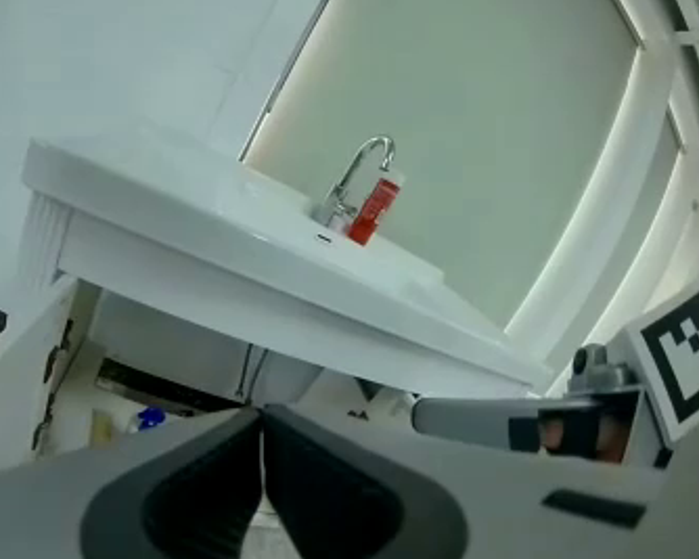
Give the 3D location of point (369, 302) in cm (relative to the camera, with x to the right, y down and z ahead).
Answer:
(2.5, 2.9, 40.0)

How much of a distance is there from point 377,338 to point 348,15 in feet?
2.99

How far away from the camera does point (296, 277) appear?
34.2cm

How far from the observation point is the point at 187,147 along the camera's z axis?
0.62 meters

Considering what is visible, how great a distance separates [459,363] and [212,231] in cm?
47.3

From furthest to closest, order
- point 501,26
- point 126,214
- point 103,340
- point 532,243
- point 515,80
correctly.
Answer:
point 532,243, point 515,80, point 501,26, point 103,340, point 126,214

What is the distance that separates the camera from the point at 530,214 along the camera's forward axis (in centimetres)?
141.3

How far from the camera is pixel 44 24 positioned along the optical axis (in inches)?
14.75

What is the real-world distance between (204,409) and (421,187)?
1077 millimetres

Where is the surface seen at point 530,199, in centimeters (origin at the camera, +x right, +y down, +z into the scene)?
(82.1, -33.5, 137.3)

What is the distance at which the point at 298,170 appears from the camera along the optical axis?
91.0cm

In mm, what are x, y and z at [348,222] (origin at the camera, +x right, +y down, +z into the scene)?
(0, -150, 844)

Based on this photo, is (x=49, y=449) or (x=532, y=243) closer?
(x=49, y=449)

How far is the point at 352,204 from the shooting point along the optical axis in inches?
33.20

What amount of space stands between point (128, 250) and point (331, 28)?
0.88m

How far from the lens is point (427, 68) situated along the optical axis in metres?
0.94

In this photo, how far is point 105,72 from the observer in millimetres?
501

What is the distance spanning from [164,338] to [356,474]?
94.5cm

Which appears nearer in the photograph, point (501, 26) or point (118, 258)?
point (118, 258)

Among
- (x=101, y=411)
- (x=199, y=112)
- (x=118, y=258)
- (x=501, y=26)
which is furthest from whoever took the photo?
(x=501, y=26)

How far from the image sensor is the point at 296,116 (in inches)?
33.11

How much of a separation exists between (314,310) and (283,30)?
0.70 m

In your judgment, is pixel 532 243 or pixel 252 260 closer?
pixel 252 260
